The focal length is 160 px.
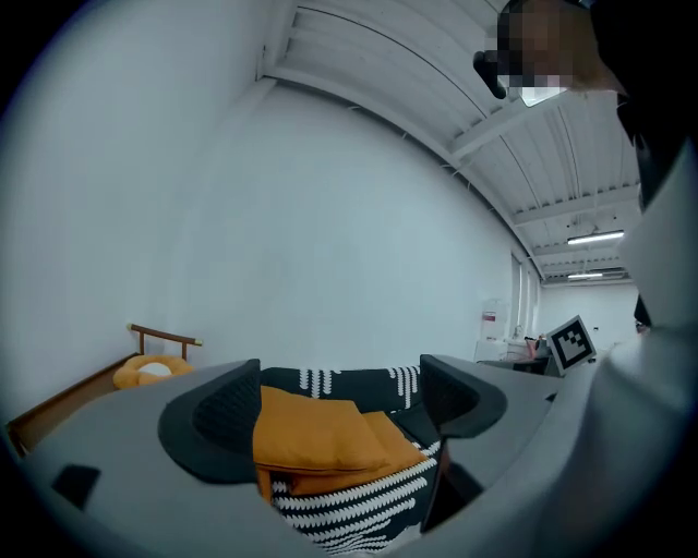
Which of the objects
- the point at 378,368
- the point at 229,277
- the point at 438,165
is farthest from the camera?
the point at 438,165

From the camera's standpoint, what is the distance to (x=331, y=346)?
2.994 ft

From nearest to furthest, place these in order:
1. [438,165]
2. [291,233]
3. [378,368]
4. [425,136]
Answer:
[291,233] → [378,368] → [425,136] → [438,165]

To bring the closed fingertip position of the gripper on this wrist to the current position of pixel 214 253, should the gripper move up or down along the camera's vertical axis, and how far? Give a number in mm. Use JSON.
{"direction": "up", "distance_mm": 194}

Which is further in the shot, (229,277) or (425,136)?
(425,136)

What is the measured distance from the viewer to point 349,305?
973 millimetres

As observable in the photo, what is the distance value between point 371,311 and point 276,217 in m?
0.794

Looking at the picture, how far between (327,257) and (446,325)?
3.912ft

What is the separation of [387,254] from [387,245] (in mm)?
63

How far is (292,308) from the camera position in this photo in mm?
851

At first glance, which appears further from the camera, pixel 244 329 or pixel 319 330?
pixel 319 330

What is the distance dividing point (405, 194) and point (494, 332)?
5.677ft

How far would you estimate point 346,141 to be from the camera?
1.042 meters

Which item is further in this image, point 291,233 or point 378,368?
point 378,368

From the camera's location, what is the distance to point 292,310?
0.851 m

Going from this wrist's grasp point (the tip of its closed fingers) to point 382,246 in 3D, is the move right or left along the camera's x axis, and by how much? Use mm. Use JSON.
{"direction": "right", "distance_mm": 249}

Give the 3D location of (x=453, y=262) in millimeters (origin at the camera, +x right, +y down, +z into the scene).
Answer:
(1033, -178, 1395)

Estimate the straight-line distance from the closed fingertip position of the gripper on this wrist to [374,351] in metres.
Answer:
1.010

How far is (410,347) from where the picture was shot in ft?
3.707

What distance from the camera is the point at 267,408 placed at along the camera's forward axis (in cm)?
47.5

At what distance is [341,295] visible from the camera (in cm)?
95.9

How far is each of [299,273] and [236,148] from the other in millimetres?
890

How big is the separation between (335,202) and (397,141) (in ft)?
3.449

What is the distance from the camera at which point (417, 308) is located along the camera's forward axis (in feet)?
3.850

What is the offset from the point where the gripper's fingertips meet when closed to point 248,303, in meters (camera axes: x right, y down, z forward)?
(-0.498, 0.063, 0.656)

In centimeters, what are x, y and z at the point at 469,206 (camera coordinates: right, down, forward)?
(153.3, -91.3, 163.3)

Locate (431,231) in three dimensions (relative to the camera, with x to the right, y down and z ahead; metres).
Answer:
(0.754, -0.428, 1.302)
